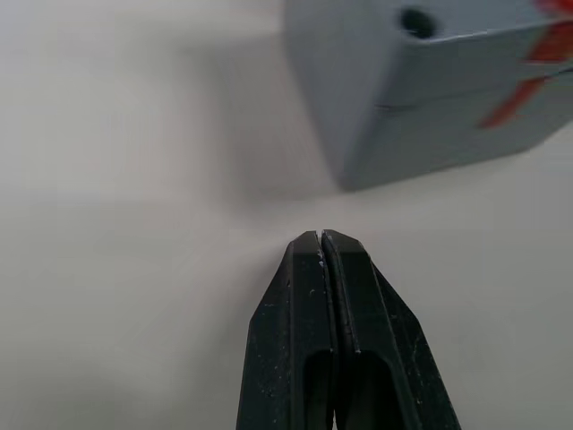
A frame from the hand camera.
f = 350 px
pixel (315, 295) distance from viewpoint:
7 cm
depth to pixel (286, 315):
7 cm
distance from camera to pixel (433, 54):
7 cm
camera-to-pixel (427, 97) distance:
8 cm
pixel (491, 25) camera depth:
7 cm
